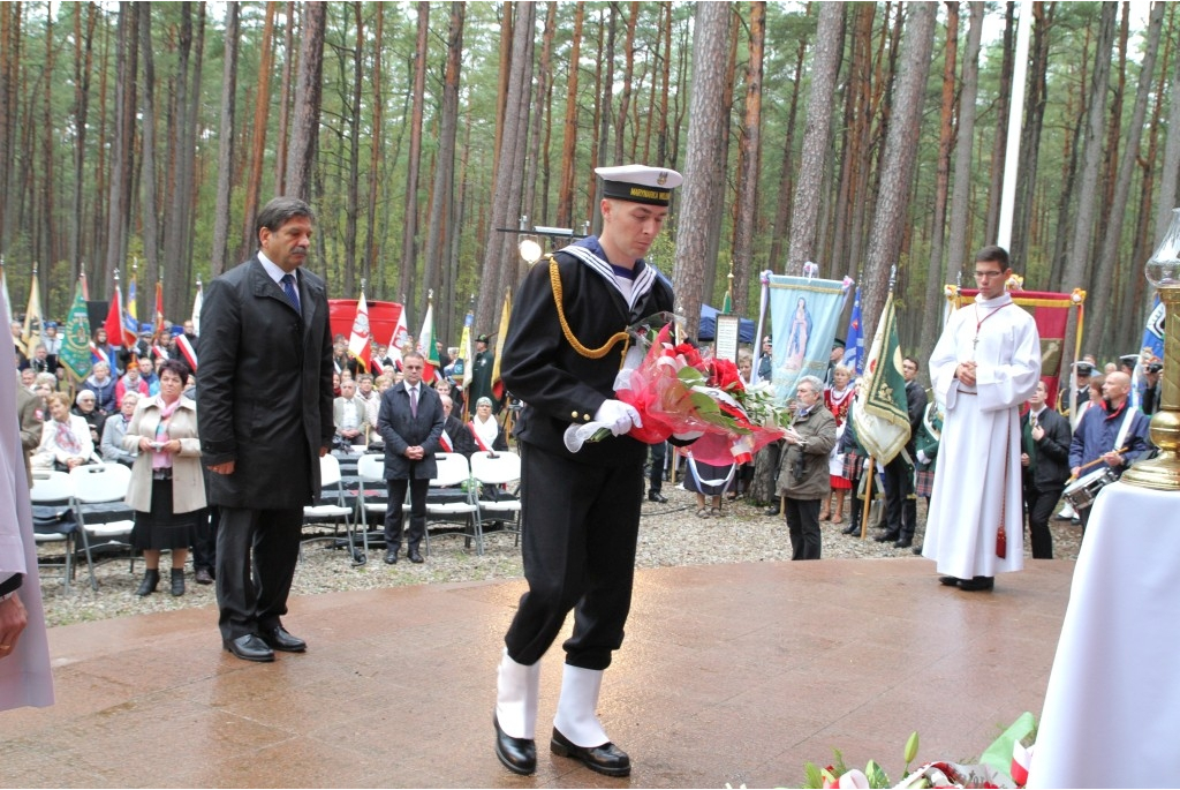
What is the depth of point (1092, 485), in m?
7.168
